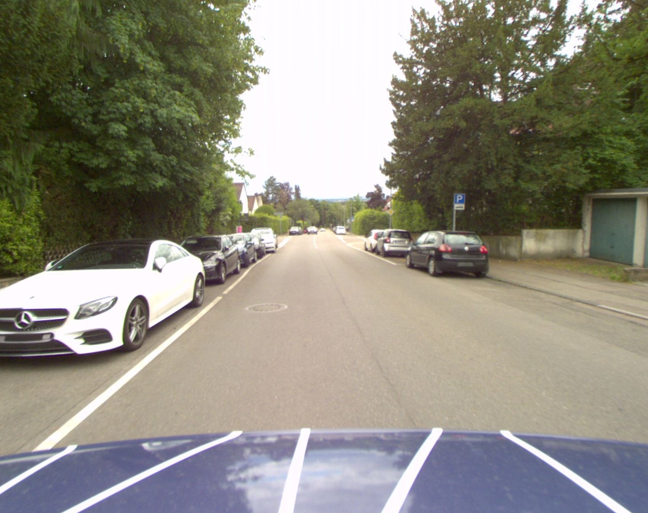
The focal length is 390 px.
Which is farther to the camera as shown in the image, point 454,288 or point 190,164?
point 190,164

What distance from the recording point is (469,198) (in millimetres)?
20143

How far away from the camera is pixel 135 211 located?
1368cm

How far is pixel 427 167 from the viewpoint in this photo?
1839 cm

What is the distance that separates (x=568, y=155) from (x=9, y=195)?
17.2 metres

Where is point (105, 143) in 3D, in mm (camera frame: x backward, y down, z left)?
(-9242, -2787, 5434)

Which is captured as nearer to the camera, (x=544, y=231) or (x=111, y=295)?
(x=111, y=295)

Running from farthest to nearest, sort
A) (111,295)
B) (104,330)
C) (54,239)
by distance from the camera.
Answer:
(54,239) > (111,295) > (104,330)

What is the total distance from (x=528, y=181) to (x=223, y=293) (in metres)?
12.1

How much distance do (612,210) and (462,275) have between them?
6.48 m

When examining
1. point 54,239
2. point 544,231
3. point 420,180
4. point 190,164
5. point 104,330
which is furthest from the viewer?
point 420,180

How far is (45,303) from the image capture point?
14.7 ft

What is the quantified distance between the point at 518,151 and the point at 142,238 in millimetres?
14966

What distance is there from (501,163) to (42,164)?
1694 cm

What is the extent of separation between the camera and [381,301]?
29.0 feet

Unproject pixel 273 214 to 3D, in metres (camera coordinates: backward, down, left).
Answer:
(-62.34, -6.79, 8.35)

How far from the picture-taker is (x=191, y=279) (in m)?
7.46

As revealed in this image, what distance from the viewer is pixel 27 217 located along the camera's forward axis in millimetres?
7837

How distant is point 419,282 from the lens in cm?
1189

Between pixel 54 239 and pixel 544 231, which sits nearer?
pixel 54 239

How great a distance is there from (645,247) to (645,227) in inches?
27.0

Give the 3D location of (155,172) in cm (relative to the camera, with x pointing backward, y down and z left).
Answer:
(-1066, -238, 480)

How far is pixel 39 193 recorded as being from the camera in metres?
8.22
